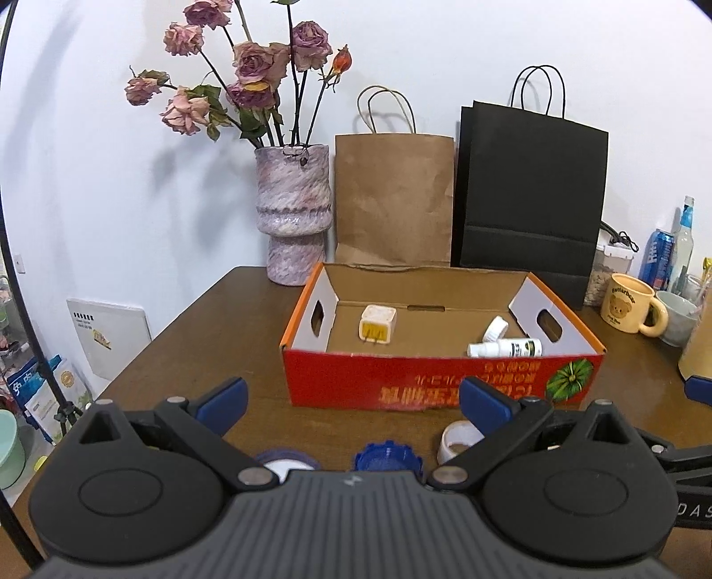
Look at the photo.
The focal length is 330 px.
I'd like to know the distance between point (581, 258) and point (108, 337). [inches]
51.7 inches
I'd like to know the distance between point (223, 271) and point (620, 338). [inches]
32.8 inches
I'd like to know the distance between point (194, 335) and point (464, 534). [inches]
18.4 inches
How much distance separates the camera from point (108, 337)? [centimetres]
88.8 centimetres
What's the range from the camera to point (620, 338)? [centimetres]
43.0 centimetres
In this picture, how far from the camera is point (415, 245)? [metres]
0.570 metres
